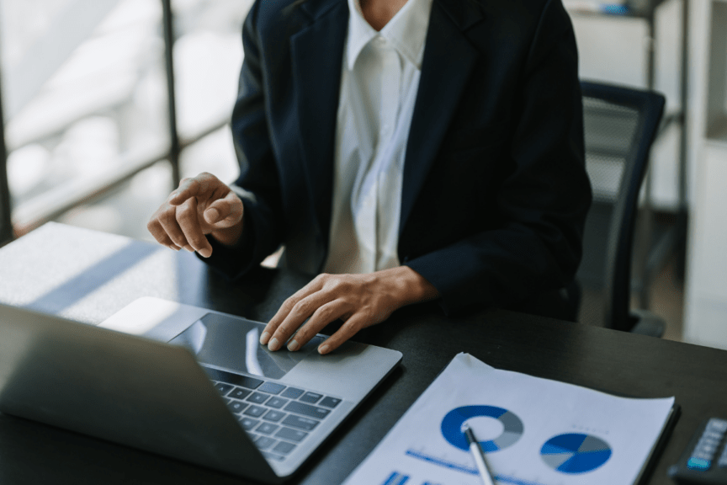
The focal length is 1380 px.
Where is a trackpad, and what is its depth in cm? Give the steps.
Location: (239, 346)
Edge pixels: (173, 338), (315, 353)
Size in the image = √((315 - 173)² + (353 - 338)²) = 143 px
True size ≈ 15.1 cm
Distance = focal length · true size / size in the image = 1380 · 15.1 / 143 = 145.7 cm
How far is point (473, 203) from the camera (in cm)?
173.8
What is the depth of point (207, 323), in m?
1.527
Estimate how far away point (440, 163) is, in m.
1.715
